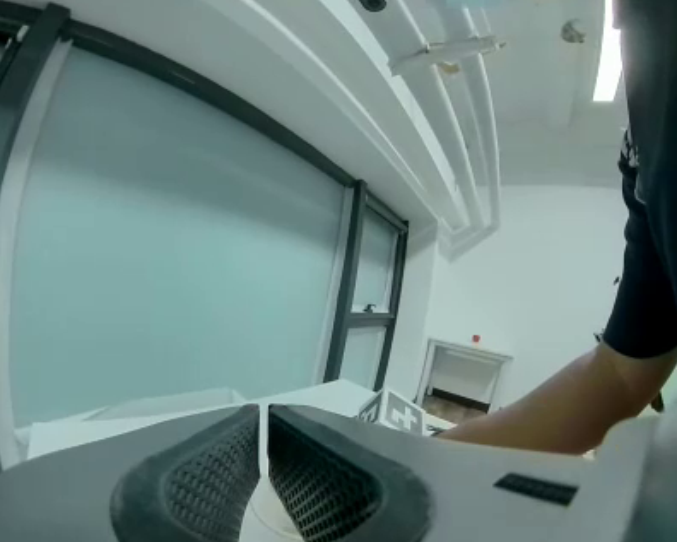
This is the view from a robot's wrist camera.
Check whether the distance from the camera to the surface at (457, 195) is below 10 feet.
yes
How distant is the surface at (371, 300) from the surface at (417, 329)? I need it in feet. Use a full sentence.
The 3D distance between the surface at (417, 329) and the surface at (371, 300) comes to 1.9 feet.
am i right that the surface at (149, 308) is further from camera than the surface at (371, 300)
no
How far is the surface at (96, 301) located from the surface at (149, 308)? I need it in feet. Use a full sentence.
From the surface at (96, 301) to the surface at (149, 308) it is 0.6 feet.
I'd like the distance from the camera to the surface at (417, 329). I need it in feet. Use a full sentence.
As far as I can tell, the surface at (417, 329) is 8.1 feet from the camera.
